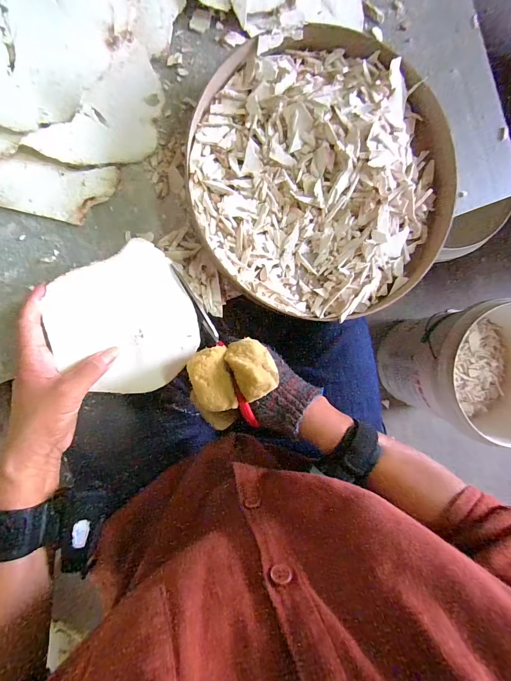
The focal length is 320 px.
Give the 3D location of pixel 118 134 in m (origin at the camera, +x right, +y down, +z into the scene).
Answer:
(-0.148, -0.222, 0.345)

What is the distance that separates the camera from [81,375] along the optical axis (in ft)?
0.934

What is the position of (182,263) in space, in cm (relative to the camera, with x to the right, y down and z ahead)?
(-8.2, -8.6, 35.9)

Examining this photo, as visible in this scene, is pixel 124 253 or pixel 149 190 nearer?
pixel 124 253

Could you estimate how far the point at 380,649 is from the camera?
0.520 feet

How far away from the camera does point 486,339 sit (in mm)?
738

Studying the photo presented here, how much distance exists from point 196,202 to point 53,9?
0.211 metres

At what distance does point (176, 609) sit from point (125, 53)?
482mm

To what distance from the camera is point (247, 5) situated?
1.147 ft

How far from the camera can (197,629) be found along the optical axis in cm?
17.5

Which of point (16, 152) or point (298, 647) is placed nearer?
point (298, 647)

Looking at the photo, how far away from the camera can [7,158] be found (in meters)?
0.322

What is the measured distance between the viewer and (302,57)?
357 mm

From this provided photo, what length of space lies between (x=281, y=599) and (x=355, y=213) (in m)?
0.357

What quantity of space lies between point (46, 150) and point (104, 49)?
115 mm

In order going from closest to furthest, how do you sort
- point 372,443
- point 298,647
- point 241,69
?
point 298,647
point 372,443
point 241,69

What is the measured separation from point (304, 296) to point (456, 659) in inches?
12.16

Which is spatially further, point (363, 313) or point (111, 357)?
point (363, 313)

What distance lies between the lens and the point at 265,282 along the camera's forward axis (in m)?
0.363

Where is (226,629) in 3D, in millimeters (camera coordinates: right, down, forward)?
(-16, 160, 177)

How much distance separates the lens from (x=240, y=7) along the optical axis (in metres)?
0.348

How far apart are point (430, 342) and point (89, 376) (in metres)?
0.650

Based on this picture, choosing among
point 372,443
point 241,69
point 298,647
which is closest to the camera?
point 298,647
